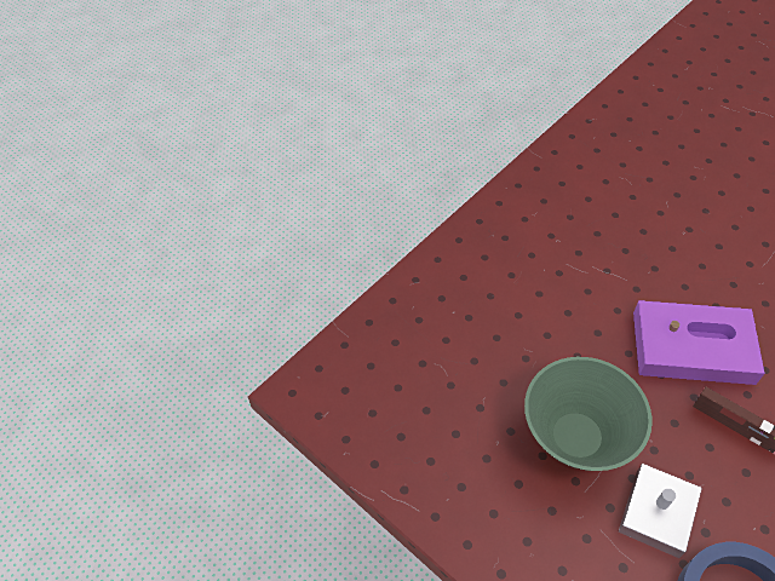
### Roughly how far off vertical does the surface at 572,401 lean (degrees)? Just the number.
35

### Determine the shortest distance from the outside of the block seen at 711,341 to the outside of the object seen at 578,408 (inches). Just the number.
2.1

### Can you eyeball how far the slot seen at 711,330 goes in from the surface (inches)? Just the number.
0.7

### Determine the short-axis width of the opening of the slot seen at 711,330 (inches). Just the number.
0.7

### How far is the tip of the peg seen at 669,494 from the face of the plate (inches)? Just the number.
0.8

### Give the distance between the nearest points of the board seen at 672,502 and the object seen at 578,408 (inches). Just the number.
0.9

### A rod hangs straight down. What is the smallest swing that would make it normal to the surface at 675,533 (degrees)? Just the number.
0

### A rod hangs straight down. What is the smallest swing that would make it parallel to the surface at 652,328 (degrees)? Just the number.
90

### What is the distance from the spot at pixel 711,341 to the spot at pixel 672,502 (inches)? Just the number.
7.0

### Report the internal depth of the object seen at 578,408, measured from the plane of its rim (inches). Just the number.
2.0

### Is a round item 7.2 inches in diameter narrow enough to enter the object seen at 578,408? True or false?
false

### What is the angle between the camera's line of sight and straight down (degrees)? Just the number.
35

